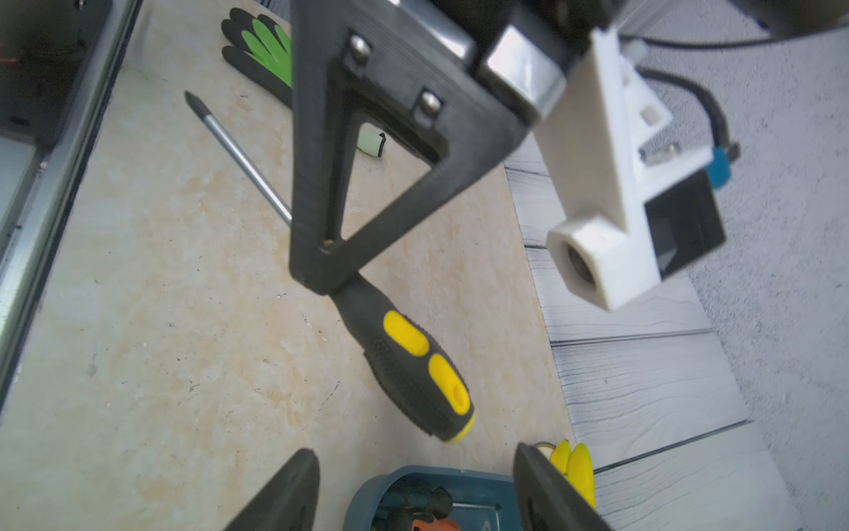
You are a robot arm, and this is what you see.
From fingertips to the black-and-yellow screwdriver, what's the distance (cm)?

2.2cm

